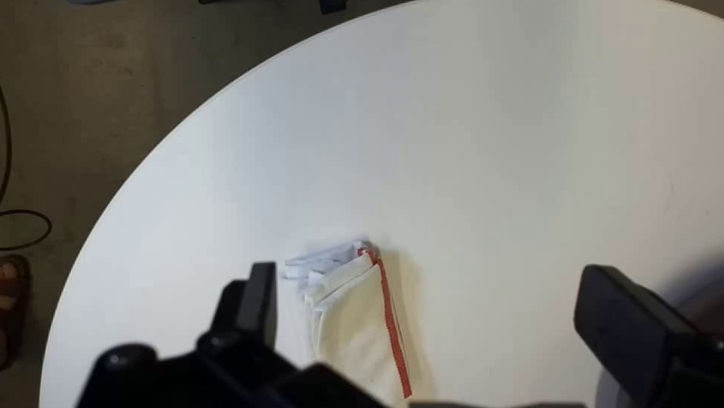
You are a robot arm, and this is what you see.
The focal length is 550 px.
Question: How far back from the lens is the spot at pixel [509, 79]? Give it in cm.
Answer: The camera is 47.7 cm from the spot at pixel [509, 79].

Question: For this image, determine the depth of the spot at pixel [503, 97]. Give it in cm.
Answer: Somewhere near 48.1 cm.

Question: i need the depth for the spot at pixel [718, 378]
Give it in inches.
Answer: Around 4.1 in.

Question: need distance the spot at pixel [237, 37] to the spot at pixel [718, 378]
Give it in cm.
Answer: I'd say 133.3 cm.

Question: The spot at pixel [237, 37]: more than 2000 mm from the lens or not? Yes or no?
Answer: No.

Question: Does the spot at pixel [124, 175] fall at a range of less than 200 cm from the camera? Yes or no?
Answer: Yes.

